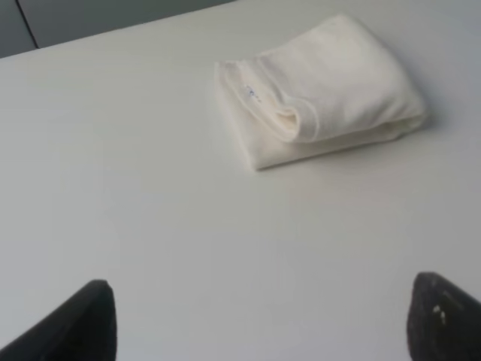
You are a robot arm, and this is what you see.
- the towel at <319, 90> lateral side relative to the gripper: right
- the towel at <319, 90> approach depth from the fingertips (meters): 0.397
